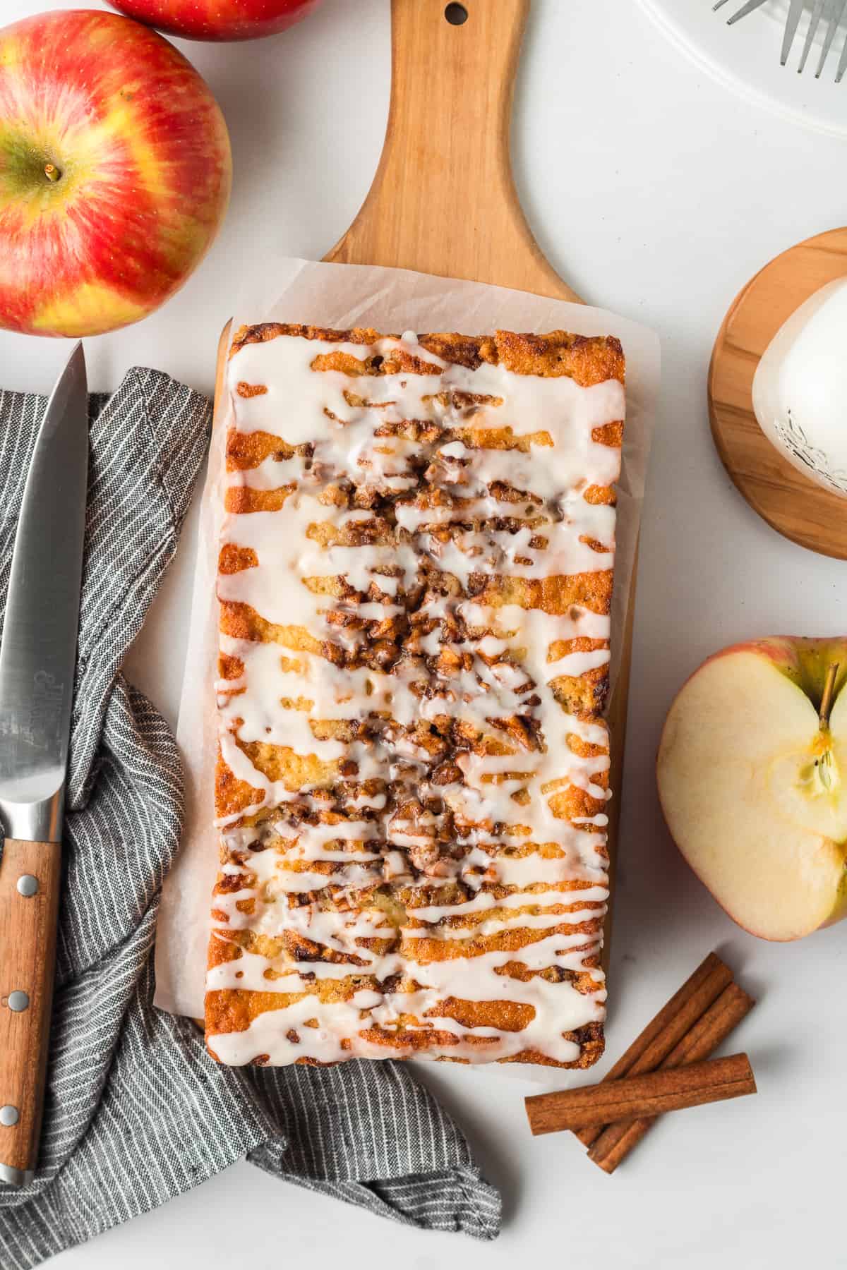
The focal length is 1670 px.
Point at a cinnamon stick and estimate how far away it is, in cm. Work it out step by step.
Position in the image: (643, 1095)
Opposite edges: (529, 1115), (752, 1072)
Size in pixels = √((752 - 529)² + (1115 - 1072)²) = 227 px
True size ≈ 7.4 cm
Distance = focal length × true size / size in pixels = 1670 × 7.4 / 227 = 54.4 cm
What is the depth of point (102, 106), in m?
0.499
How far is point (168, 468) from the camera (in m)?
0.541
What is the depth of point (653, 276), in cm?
55.6
